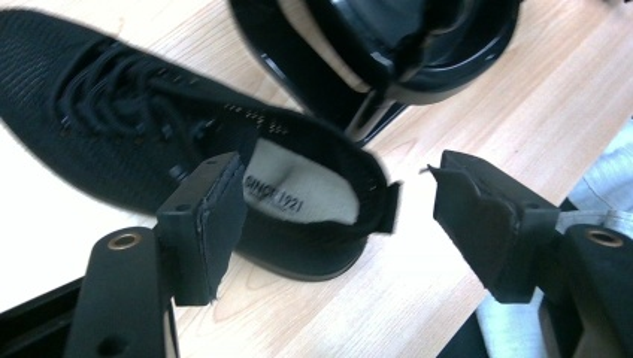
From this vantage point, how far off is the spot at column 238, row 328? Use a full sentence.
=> The spot at column 238, row 328 lies at roughly 0.221 m from the camera.
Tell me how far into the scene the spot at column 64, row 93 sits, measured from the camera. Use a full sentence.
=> The camera is separated from the spot at column 64, row 93 by 0.201 m.
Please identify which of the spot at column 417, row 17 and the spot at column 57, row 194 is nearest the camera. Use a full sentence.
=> Checking the spot at column 417, row 17 against the spot at column 57, row 194, the one with less depth is the spot at column 417, row 17.
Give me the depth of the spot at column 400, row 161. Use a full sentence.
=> The spot at column 400, row 161 is at a depth of 0.263 m.
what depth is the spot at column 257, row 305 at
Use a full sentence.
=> The camera is separated from the spot at column 257, row 305 by 0.225 m.
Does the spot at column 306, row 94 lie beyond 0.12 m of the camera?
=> Yes
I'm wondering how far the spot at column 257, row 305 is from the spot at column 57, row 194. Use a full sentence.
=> As the crow flies, the spot at column 57, row 194 to the spot at column 257, row 305 is 0.158 m.
